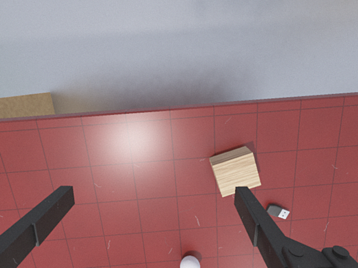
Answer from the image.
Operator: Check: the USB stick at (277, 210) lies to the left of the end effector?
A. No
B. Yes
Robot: A
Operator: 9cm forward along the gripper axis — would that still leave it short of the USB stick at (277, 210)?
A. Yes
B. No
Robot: A
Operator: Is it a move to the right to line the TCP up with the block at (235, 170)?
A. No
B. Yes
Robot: B
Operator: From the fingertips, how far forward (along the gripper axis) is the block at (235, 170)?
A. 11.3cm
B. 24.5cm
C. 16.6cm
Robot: A
